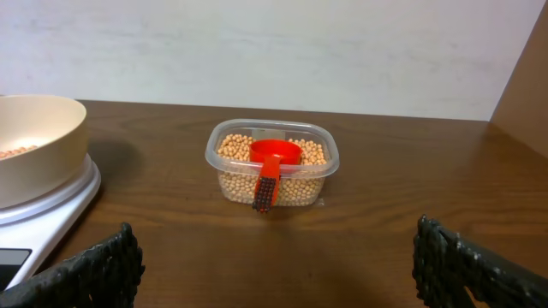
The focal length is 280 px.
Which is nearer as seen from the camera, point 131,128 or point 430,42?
point 131,128

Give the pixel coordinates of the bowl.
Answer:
[34,145]

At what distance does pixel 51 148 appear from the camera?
255 millimetres

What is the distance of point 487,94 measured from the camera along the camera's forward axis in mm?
624

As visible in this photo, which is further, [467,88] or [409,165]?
[467,88]

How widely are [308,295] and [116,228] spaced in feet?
0.718

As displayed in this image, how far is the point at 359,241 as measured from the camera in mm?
312

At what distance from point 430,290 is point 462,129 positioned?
645 mm

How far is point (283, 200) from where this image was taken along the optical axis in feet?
1.113

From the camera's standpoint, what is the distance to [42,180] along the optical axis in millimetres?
264

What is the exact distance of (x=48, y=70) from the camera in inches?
21.71

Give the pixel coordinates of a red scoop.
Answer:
[274,154]

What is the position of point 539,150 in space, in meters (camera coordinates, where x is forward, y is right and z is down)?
(0.535, 0.521, -0.004)

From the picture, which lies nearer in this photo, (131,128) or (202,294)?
(202,294)

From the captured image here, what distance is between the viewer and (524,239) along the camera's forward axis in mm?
329

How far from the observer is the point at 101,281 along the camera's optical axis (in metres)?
0.078

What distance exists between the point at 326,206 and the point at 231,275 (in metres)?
0.151

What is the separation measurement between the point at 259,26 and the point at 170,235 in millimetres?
413

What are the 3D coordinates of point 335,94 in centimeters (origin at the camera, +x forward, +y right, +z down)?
(61.0, 14.2, -12.9)
